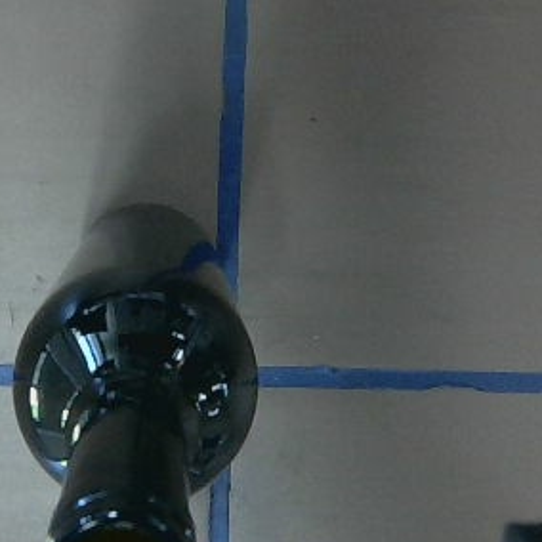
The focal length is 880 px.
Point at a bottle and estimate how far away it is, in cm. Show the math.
Pixel: (134, 371)
Edges: (13, 378), (232, 459)
Span in pixels = √((232 - 13)² + (459 - 378)²) = 233 px
Physical span ≈ 6.6 cm
Distance = focal length · physical span / span in pixels = 880 · 6.6 / 233 = 24.9 cm
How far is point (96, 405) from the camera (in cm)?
22.1
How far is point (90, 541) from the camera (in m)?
0.160
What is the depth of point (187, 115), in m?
0.393
